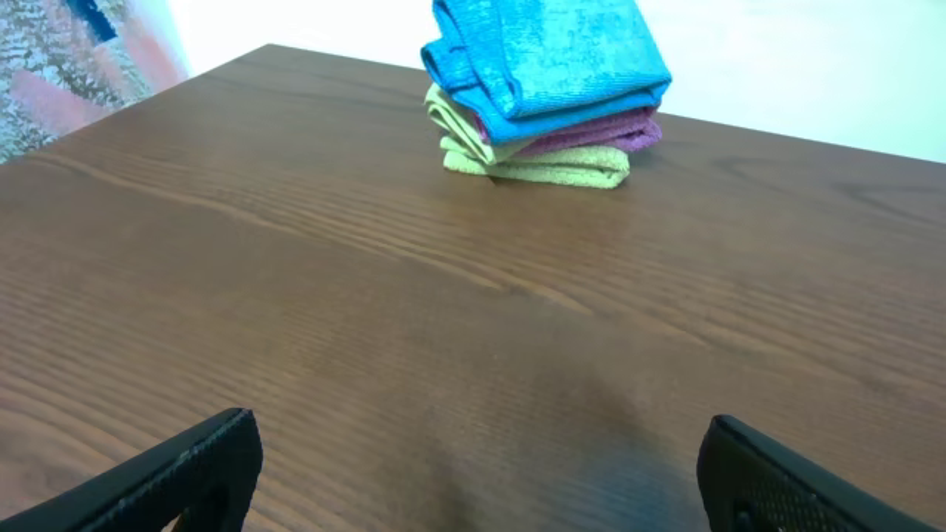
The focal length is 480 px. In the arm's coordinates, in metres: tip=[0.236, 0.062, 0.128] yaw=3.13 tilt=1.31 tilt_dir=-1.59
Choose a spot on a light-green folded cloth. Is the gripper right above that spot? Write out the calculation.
Light-green folded cloth: pixel (532, 163)
Going straight down, the gripper lands: below the image
Gap right in the image ≈ 0.053 m
Gap up in the image ≈ 0.325 m
Image right, in the arm's axes = (cos(yaw), sin(yaw)) = (cos(3.13), sin(3.13)) = (-1.000, 0.012)
Image up, in the arm's axes = (-sin(yaw), cos(yaw)) = (-0.012, -1.000)
Move = gap right × image right + gap up × image up = 0.053 × (-1.000, 0.012) + 0.325 × (-0.012, -1.000) = (-0.057, -0.324) m
Goal = tip + move = (0.236, 0.062) + (-0.057, -0.324) = (0.179, -0.262) m
Length of the move = √((-0.057)² + (-0.324)²) = 0.329 m
Lined up (within 0.02 m)? 0.329 ≥ 0.02, so no
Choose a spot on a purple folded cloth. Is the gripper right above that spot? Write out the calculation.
Purple folded cloth: pixel (591, 138)
Going straight down, the gripper lands: below the image
Gap right in the image ≈ 0.099 m
Gap up in the image ≈ 0.325 m
Image right, in the arm's axes = (cos(yaw), sin(yaw)) = (cos(3.13), sin(3.13)) = (-1.000, 0.012)
Image up, in the arm's axes = (-sin(yaw), cos(yaw)) = (-0.012, -1.000)
Move = gap right × image right + gap up × image up = 0.099 × (-1.000, 0.012) + 0.325 × (-0.012, -1.000) = (-0.103, -0.324) m
Goal = tip + move = (0.236, 0.062) + (-0.103, -0.324) = (0.133, -0.262) m
Length of the move = √((-0.103)² + (-0.324)²) = 0.340 m
Lined up (within 0.02 m)? 0.340 ≥ 0.02, so no
